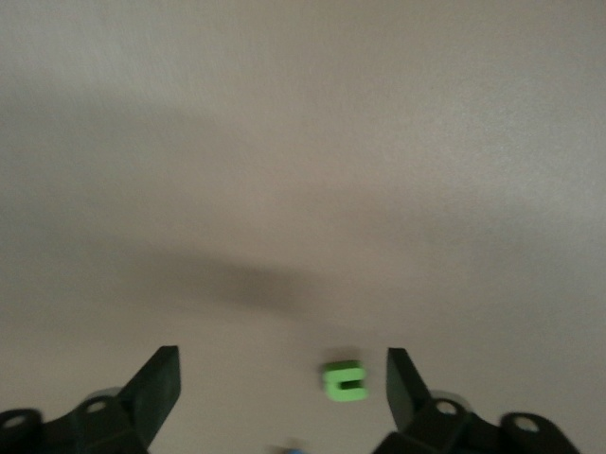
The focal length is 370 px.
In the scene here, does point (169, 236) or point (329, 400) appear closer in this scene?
point (169, 236)

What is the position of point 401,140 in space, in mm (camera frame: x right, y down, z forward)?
(51, -49, 198)

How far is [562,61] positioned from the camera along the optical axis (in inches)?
7.45

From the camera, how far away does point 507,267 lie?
21.6cm

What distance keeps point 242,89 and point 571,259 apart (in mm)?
212

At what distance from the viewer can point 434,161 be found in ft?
0.66

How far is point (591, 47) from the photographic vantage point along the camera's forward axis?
188 mm

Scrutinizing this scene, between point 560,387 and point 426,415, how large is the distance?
19.3cm

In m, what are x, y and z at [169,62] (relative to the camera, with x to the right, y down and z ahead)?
(-0.071, -0.087, 0.188)

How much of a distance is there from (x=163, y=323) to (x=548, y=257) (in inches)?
9.22

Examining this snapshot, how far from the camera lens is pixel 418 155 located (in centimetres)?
20.0

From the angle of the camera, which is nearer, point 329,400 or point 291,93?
point 291,93

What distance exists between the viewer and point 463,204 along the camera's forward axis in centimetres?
20.7

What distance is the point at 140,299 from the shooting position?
8.64 inches

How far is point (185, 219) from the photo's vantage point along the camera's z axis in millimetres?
208

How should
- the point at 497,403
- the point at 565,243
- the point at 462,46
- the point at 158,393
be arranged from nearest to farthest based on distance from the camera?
1. the point at 158,393
2. the point at 462,46
3. the point at 565,243
4. the point at 497,403

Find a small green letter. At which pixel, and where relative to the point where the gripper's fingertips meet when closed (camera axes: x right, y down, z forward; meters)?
[344, 380], offset (0.034, 0.029, 0.059)

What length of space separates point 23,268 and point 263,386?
6.34 inches
